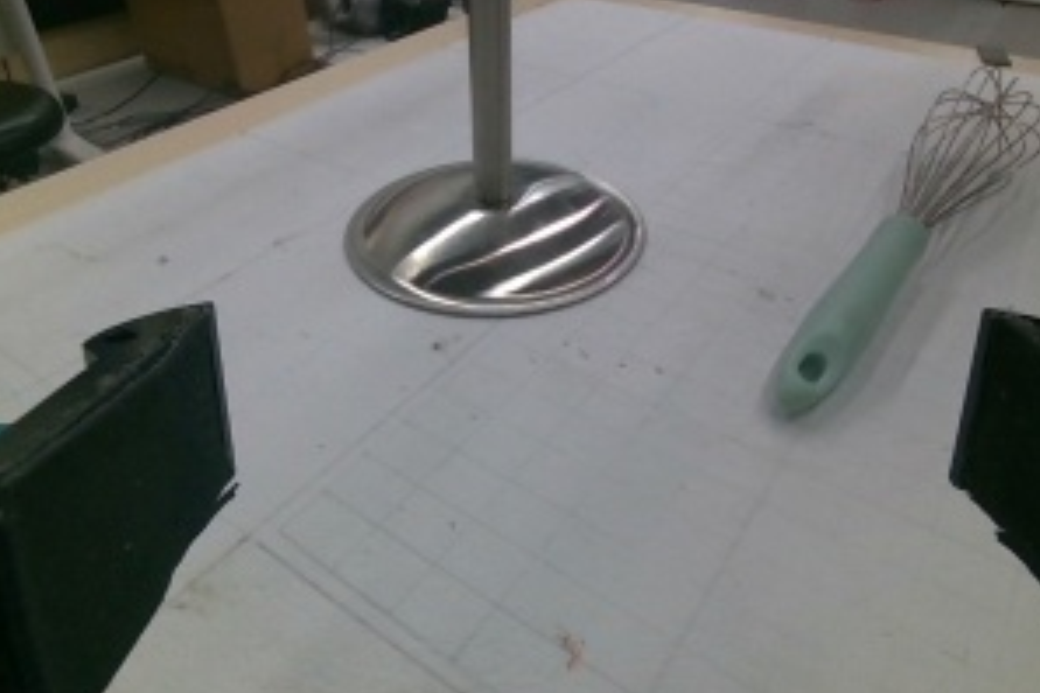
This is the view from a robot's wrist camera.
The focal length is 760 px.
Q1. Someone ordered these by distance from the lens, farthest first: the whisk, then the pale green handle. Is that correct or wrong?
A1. Correct.

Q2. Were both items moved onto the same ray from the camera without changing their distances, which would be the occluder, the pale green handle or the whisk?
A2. The pale green handle.

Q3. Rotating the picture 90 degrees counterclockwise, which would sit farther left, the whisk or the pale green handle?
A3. The whisk.

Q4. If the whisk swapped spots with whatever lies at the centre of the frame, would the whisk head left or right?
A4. Left.

